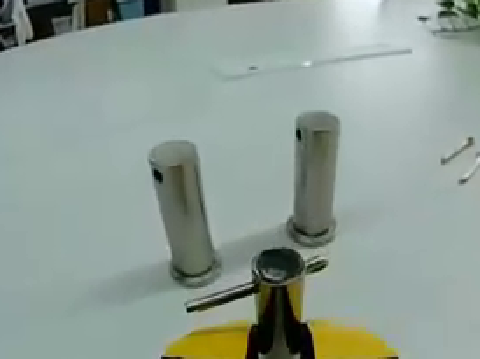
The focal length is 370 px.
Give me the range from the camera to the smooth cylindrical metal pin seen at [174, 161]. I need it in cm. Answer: Around 13 centimetres.
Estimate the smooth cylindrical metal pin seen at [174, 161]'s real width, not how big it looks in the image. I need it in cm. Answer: Around 2 centimetres.
